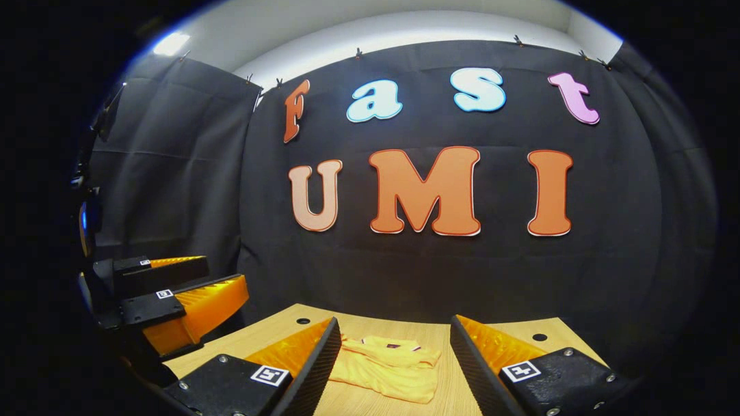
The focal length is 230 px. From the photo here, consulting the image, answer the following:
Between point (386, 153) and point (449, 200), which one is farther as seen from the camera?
point (386, 153)

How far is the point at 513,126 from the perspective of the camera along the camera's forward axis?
547mm

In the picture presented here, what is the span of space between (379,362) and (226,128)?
1235 mm

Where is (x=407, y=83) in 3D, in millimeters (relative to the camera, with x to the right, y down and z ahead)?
(126, -536, 691)

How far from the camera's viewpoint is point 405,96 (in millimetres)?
693

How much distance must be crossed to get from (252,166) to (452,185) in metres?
0.823

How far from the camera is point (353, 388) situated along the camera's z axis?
304mm

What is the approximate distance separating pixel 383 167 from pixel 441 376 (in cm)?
70.4

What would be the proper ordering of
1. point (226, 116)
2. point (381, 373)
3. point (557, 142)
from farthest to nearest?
point (226, 116) → point (557, 142) → point (381, 373)

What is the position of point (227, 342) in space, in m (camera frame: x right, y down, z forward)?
(-0.444, 0.434, 0.422)

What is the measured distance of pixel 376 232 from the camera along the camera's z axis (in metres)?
0.721

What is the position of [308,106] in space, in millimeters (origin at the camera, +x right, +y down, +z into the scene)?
(-285, -519, 861)

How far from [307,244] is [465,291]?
62.2 cm

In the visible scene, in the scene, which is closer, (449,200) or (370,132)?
(449,200)

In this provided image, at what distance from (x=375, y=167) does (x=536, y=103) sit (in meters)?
0.647

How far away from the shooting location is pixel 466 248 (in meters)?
0.610

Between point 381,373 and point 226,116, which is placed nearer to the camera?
point 381,373

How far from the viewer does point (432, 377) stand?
33.4cm

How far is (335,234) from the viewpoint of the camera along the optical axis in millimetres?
785

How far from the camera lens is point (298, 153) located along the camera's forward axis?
0.865 metres

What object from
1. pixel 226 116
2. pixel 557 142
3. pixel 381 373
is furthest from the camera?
pixel 226 116

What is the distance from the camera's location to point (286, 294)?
2.756 ft

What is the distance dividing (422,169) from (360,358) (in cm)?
64.2
